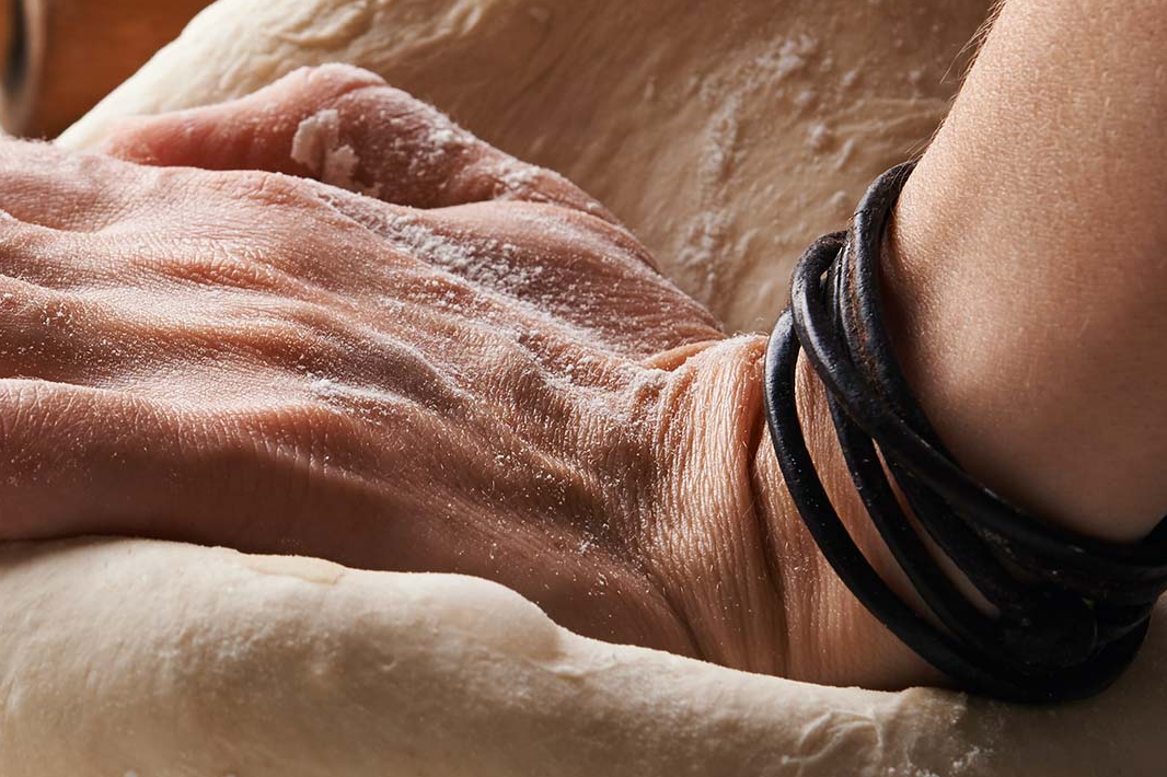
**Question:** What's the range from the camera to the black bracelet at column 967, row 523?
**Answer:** 0.325 metres

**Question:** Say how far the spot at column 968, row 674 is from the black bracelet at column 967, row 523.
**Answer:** 0.021 metres

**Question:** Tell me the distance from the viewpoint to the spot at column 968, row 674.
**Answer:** 0.334 metres

